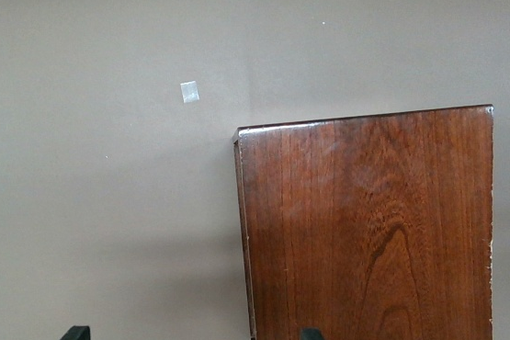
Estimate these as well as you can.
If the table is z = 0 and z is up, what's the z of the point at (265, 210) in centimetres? Its height is 21 cm.
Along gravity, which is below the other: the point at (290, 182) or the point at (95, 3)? It's the point at (95, 3).
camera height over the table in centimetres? It's 57 cm up.
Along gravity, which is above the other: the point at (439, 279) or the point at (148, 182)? The point at (439, 279) is higher.
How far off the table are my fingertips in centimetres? I'd estimate 41 cm.
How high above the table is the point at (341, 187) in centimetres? Its height is 21 cm.
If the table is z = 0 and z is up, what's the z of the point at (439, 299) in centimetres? Its height is 21 cm.
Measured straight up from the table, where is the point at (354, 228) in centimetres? It's 21 cm up.
